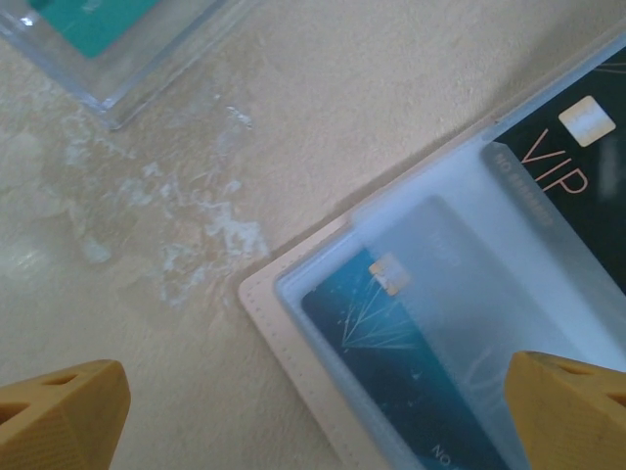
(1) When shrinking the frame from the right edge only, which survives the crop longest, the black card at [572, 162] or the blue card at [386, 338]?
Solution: the blue card
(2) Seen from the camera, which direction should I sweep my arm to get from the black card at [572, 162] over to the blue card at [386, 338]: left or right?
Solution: left
